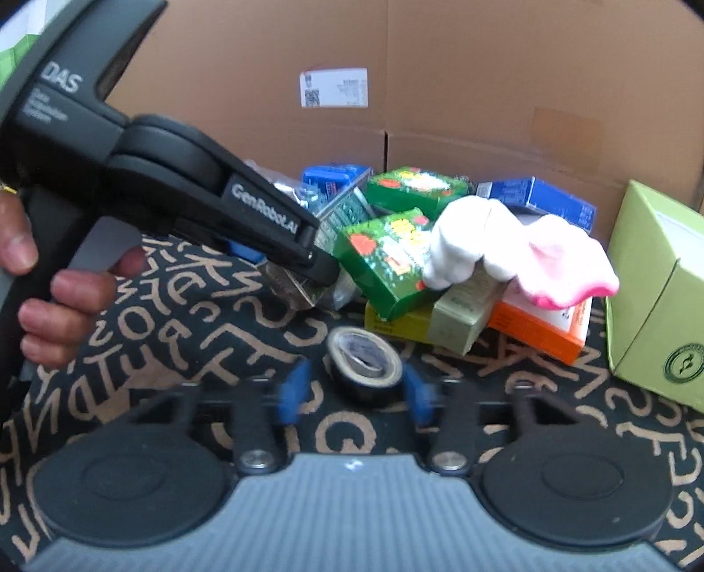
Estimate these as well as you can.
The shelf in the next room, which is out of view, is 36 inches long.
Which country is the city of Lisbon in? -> Portugal
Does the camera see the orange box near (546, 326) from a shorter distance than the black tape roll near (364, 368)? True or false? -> False
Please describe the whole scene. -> A pile of small colourful boxes and a white and pink item sit on a black cloth covered in letters, with brown cardboard behind them. A hand on the left holds a black device that reaches towards the pile, and a light green box stands on the right. A gripper comes in from the bottom, with a round black and silver object just beyond it.
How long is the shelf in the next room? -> The shelf in the next room is 36 inches long.
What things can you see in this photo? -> There is a pile of small colourful boxes with a white and pink soft-looking item on top, a round black and silver object, a light green box, cardboard, a patterned cloth, a hand holding a black device, and a gripper.
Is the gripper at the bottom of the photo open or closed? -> The gripper is open.
